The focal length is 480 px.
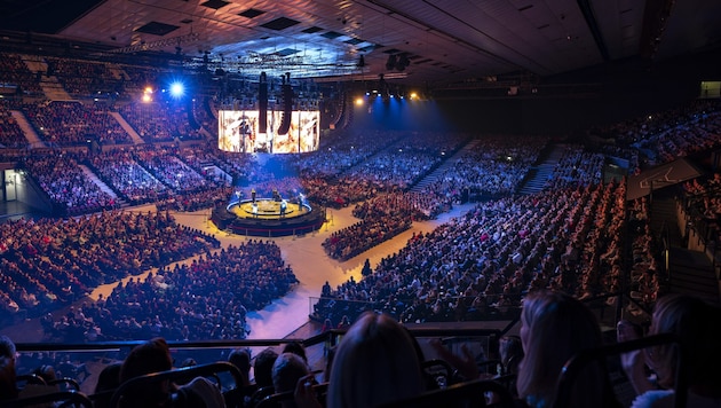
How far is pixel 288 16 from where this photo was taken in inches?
421

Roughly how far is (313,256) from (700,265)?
1110 cm

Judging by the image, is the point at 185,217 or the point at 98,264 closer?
the point at 98,264

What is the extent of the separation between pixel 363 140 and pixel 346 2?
29.5 meters

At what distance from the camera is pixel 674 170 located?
1584 cm

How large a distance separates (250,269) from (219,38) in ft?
20.5

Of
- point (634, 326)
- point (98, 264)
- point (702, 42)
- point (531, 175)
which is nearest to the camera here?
point (634, 326)

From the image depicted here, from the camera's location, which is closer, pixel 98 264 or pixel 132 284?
pixel 132 284

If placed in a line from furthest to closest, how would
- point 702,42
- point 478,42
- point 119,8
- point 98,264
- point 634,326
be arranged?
1. point 702,42
2. point 478,42
3. point 98,264
4. point 119,8
5. point 634,326

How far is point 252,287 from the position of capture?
1181 centimetres

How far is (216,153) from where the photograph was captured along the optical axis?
31.7 metres

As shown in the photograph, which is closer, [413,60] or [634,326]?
[634,326]

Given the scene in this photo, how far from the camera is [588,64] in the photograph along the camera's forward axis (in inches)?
1061

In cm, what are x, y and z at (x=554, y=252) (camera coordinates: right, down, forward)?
(418, 105, 1036)

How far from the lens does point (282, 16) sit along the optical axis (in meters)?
10.7

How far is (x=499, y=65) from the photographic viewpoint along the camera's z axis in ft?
78.5

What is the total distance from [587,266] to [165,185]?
71.5 ft

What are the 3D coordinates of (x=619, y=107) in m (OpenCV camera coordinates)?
(15.36, -5.73, 28.52)

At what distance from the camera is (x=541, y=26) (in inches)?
540

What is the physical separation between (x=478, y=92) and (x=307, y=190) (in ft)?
53.5

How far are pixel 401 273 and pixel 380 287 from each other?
3.89ft

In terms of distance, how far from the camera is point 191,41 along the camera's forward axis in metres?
13.1

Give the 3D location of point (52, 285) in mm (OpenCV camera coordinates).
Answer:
(-7434, 1972, 11602)
